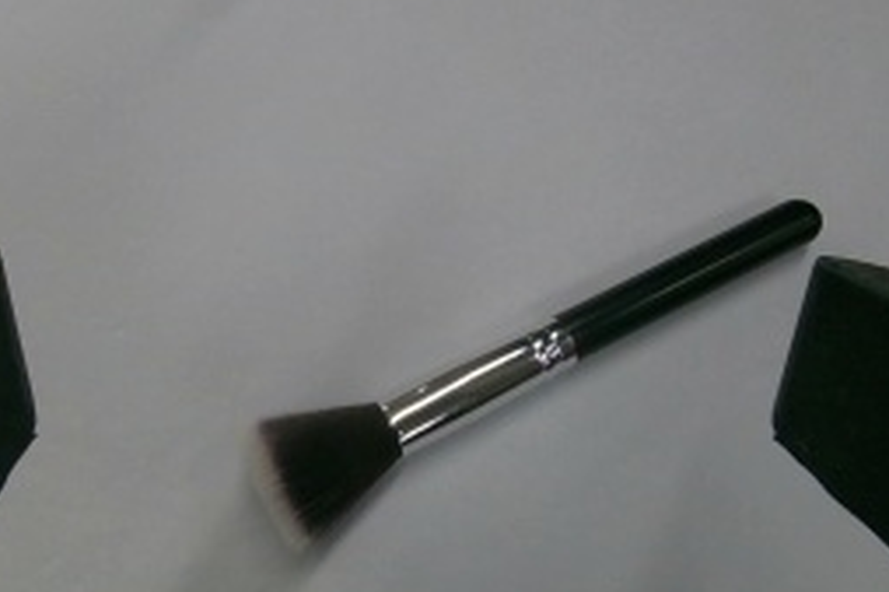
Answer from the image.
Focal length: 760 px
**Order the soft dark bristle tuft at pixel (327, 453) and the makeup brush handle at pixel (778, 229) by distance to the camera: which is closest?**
It looks like the soft dark bristle tuft is nearer.

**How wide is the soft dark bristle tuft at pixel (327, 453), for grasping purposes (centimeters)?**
About 2.9 cm, judging by the image.

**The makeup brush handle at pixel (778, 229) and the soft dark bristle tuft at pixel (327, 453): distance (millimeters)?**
Approximately 122 mm.

